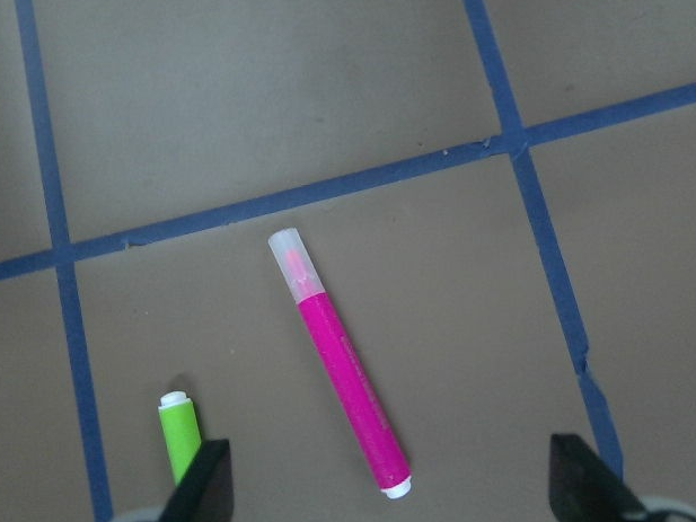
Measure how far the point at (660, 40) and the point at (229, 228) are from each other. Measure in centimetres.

23.4 cm

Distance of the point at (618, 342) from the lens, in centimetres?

Depth: 24.2 cm.

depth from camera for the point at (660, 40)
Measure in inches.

It's about 10.2 in away.

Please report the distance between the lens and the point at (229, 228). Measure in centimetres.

It's roughly 26.7 cm from the lens.

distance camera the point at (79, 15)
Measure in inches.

11.5 in from the camera.

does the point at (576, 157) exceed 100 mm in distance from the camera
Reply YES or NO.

YES.

